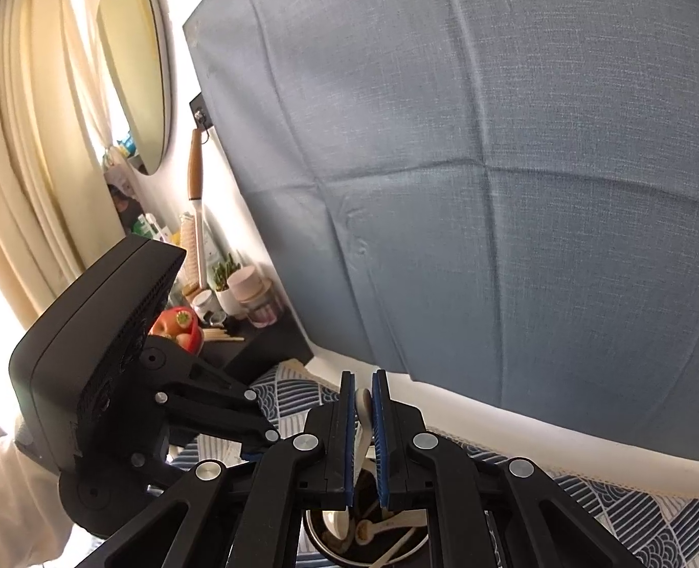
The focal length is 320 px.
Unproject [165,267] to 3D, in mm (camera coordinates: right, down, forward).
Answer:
(-67, -7, 101)

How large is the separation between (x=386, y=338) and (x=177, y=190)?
549 millimetres

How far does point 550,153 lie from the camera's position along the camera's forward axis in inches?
6.60

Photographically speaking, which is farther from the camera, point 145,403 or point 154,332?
point 154,332

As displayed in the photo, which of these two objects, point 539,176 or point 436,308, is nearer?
point 539,176

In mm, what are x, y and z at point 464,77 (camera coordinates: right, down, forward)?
(79, -147, 177)

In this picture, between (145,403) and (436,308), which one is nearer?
(145,403)

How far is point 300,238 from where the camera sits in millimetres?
424

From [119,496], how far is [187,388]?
0.074 m

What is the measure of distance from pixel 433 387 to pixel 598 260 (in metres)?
0.302

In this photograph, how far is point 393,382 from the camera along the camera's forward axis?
46.0 centimetres

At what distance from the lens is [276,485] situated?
60 mm

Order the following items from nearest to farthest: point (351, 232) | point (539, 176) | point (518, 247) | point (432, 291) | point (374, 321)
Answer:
point (539, 176) → point (518, 247) → point (432, 291) → point (351, 232) → point (374, 321)

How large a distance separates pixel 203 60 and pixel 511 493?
20.51 inches

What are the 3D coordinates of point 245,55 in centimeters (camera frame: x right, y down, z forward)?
(-12.2, -26.9, 28.1)

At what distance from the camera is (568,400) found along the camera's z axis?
26.6cm

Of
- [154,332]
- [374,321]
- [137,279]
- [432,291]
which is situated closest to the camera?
[137,279]

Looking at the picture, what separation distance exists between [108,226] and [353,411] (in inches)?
41.51

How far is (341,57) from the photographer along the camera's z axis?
223 mm

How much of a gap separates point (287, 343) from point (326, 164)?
0.378 m

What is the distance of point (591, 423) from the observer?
0.839 ft

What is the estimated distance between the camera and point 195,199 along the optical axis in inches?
16.96

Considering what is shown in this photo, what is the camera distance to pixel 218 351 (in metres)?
0.540
